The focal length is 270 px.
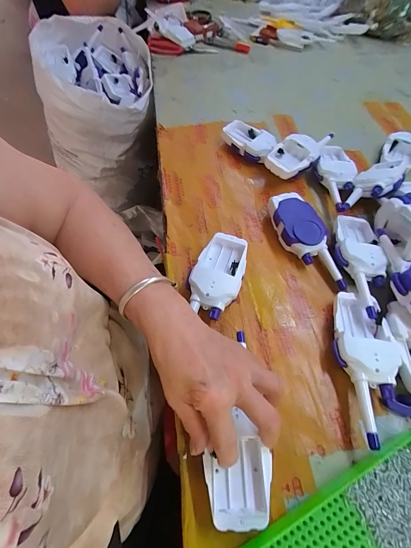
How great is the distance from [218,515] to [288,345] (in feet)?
0.59

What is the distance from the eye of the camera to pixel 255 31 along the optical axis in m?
0.76

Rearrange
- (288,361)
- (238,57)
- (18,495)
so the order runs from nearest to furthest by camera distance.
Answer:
(18,495), (288,361), (238,57)

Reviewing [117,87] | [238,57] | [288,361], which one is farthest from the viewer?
[238,57]

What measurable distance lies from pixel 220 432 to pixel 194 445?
0.05m

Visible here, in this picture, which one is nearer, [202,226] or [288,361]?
[288,361]

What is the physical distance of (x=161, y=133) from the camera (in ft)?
1.74

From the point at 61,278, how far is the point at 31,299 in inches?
1.43

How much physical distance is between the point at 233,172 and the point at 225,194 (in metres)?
0.06

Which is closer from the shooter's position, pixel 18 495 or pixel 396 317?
pixel 18 495

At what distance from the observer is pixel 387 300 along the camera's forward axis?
1.153 feet

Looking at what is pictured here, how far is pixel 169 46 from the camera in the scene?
2.253ft

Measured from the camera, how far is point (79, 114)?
564mm

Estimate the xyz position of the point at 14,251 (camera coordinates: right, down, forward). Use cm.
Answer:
(-13.9, -1.7, 19.7)

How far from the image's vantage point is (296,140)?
0.47 m

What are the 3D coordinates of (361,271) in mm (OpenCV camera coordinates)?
(203, -3, 351)

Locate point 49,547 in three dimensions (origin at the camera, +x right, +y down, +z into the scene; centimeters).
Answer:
(-9.7, 17.1, 16.9)

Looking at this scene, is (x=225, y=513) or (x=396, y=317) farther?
(x=396, y=317)

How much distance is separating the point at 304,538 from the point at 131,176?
815 millimetres

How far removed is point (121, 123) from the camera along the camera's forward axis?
58.9cm

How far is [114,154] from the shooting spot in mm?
670

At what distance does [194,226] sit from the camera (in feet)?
1.40

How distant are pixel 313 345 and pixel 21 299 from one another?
307 millimetres
